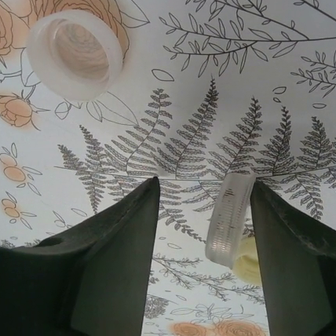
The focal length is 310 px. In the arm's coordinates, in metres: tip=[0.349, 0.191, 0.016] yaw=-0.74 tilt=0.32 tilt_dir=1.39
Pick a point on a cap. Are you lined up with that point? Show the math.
Cap: pixel (230, 218)
Spot straight below the gripper: (205, 180)
Offset right in the picture ≈ 0.015 m
Offset up in the picture ≈ 0.000 m
Picture right, in the arm's axes = (cos(yaw), sin(yaw)) = (cos(-0.74), sin(-0.74)) = (0.738, -0.674)
Picture up, in the arm's axes = (-sin(yaw), cos(yaw)) = (0.674, 0.738)
Move = offset right × picture right + offset up × picture up = 0.015 × (0.738, -0.674) + 0.000 × (0.674, 0.738) = (0.011, -0.010) m
Goal = tip + move = (0.349, 0.191) + (0.011, -0.010) = (0.360, 0.181) m
Length of the move = √(0.011² + (-0.010)²) = 0.015 m
Lined up (within 0.02 m)? 0.015 < 0.02, so yes
